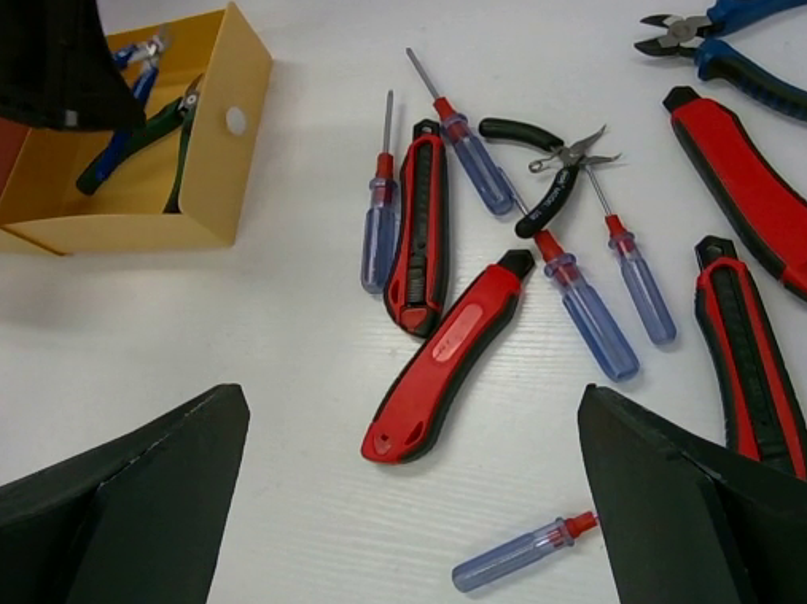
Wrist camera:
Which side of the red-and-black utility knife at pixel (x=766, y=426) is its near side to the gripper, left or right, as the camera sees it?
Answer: left
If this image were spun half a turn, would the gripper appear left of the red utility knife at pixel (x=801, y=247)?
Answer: no
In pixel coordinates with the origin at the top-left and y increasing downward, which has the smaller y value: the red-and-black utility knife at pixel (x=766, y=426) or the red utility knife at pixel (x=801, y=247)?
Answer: the red utility knife
